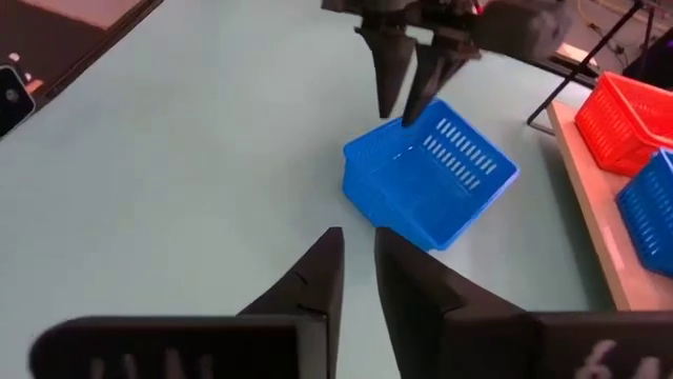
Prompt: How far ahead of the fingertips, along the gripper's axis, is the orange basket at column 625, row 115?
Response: 272 mm.

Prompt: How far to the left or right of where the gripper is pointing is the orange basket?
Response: Right: 298 mm.

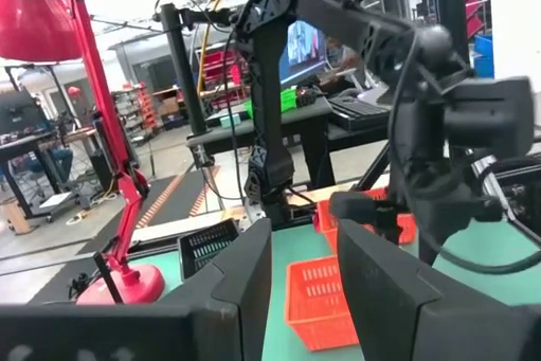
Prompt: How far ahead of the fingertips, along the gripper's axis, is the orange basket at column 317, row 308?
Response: 255 mm.

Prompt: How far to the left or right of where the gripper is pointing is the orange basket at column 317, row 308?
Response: Right: 44 mm.

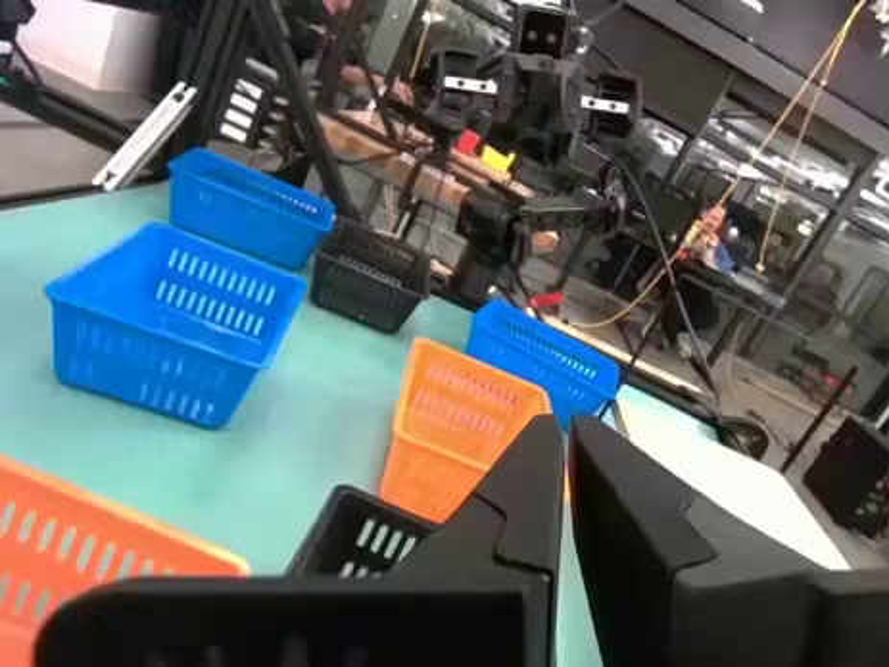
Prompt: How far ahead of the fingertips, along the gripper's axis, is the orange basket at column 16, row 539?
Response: 76 mm.

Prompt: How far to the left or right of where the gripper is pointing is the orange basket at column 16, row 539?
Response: Left: 177 mm.

